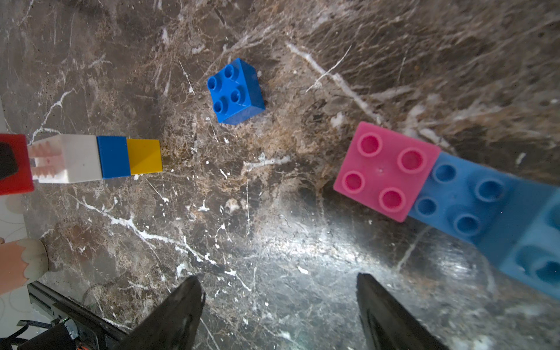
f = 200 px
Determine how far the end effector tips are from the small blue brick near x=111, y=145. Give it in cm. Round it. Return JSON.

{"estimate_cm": 17}

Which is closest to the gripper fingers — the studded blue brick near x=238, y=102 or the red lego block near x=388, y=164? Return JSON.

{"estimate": "red lego block"}

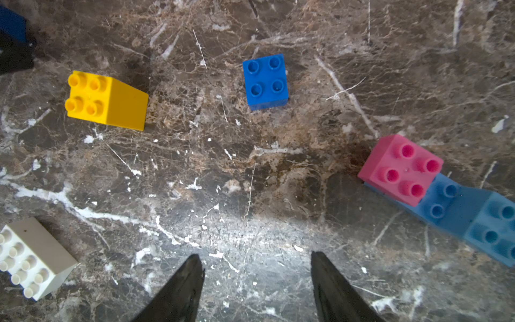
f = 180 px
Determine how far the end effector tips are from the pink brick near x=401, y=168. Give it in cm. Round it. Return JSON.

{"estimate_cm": 10}

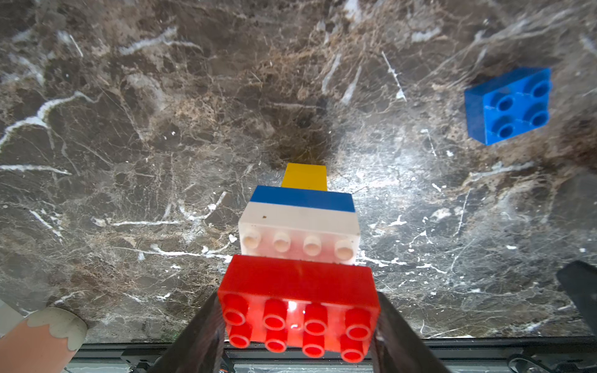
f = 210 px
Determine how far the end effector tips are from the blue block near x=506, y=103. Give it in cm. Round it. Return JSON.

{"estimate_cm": 16}

